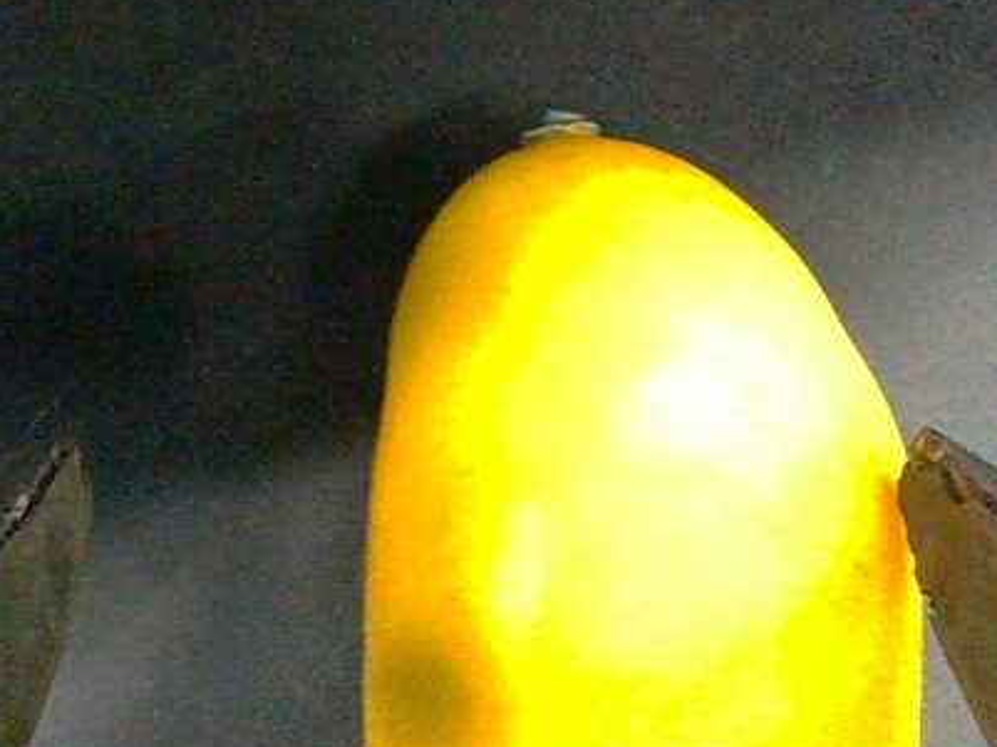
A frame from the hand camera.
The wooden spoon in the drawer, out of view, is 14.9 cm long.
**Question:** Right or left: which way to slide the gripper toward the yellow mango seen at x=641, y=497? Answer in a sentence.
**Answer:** With the gripper as reference, the yellow mango seen at x=641, y=497 sits to the right.

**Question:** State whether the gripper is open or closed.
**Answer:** The gripper is open.

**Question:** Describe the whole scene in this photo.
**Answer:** A smooth, rounded yellow object, brightly lit with a strong white highlight, stands out against a plain dark grey background. It has a small pale tip at its top end and runs out of the bottom of the frame. The worn tips of two gripper fingers are visible at the left and right edges, with the right one right beside the object.

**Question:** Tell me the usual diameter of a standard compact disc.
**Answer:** A standard compact disc is 12 cm in diameter.

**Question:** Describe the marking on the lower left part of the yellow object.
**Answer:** A dark, blurry patch

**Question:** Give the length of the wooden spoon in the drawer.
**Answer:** The wooden spoon is 14.9 cm long.

